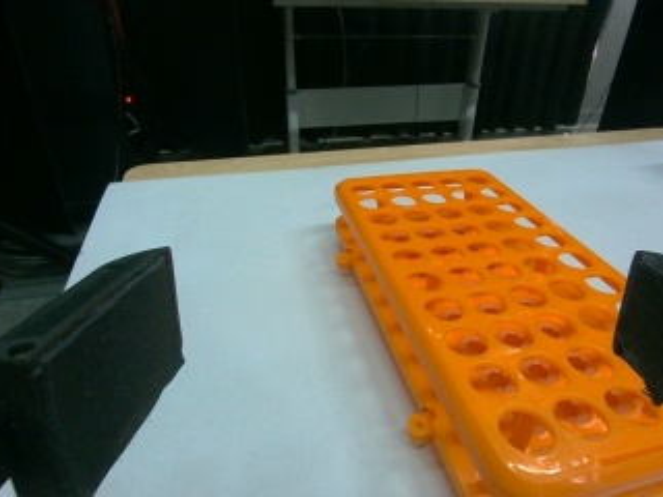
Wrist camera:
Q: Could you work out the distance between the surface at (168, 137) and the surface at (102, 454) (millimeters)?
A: 2110
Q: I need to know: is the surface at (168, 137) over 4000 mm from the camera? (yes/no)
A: no
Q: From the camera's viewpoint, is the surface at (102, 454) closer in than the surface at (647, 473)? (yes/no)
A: yes
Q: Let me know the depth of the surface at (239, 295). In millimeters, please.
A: 295
